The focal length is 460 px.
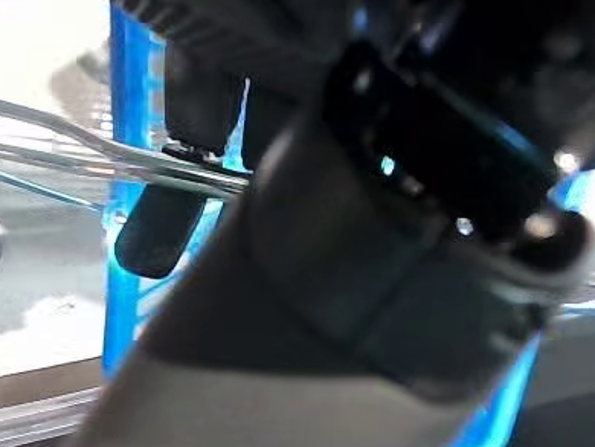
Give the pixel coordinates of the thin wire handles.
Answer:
(34, 115)

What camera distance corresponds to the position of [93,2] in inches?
19.79

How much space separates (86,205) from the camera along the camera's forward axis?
1.864 ft

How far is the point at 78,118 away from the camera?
1.761ft

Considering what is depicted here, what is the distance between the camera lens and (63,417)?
52.9 cm

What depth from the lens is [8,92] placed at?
0.526 meters
